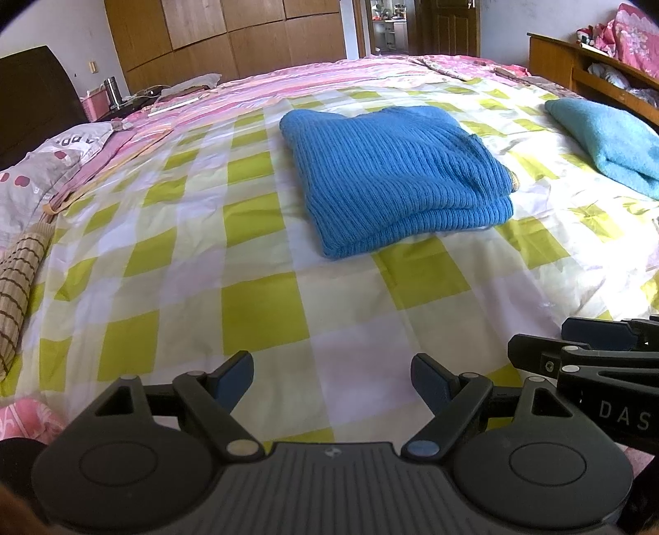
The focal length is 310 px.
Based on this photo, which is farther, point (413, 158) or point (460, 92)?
point (460, 92)

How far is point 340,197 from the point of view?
0.726 ft

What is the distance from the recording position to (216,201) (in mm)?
310

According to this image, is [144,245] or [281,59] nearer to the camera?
[144,245]

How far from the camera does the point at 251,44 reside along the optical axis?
170.4 centimetres

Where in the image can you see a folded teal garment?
(609, 140)

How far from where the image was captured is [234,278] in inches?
9.07

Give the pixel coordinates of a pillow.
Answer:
(45,164)

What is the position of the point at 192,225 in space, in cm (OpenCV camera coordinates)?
(-14.3, -6.1, 28.8)

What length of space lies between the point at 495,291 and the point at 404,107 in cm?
24.5

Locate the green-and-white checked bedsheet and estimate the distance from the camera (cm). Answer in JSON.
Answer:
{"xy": [255, 312], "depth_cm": 20.7}

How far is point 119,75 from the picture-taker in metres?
1.483

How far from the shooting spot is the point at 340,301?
20.6cm

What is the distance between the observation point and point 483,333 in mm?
176

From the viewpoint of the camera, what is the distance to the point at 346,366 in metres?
0.176

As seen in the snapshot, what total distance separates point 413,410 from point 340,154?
19.9 centimetres

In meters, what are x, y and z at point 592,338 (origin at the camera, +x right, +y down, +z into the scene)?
(0.161, 0.033, 0.137)

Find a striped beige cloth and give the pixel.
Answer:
(20,280)

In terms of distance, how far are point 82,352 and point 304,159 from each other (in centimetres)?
26.4

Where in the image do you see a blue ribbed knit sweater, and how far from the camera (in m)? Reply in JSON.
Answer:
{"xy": [395, 173], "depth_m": 0.226}

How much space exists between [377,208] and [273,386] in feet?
0.455

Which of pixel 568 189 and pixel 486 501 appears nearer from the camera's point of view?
pixel 486 501
